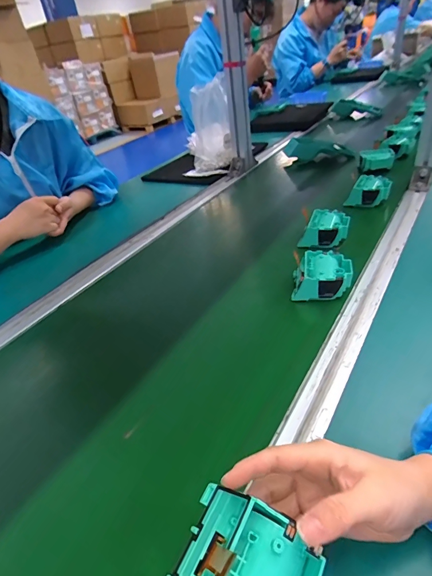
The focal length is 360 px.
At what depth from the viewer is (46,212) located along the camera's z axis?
0.715 metres

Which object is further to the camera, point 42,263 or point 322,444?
point 42,263

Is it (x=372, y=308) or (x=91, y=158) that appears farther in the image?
(x=91, y=158)

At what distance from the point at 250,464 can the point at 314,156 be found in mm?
957

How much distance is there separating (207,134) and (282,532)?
100.6 centimetres

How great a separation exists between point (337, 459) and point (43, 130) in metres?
0.863

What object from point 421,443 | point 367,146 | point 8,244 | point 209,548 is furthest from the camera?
point 367,146

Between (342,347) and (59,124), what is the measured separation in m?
0.787

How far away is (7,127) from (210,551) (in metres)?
0.829

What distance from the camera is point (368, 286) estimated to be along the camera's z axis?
0.508 metres

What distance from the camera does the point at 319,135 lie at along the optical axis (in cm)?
130.3

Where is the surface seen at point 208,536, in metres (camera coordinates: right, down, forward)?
(-0.004, 0.147, 0.210)

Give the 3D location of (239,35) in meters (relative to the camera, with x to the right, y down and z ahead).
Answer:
(0.055, -0.585, 0.826)

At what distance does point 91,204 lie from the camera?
0.913 metres

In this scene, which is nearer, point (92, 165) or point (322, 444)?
point (322, 444)

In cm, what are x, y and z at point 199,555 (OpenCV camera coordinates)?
(-1.0, 15.3, 20.4)

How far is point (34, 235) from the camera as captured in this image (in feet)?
2.375

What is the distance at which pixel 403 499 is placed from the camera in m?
0.211

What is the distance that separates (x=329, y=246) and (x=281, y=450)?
1.439 ft

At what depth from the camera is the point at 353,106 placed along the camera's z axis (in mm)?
1290

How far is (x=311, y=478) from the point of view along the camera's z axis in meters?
0.244

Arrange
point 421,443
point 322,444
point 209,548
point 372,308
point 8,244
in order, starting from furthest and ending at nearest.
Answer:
1. point 8,244
2. point 372,308
3. point 421,443
4. point 322,444
5. point 209,548

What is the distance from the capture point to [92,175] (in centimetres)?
88.5
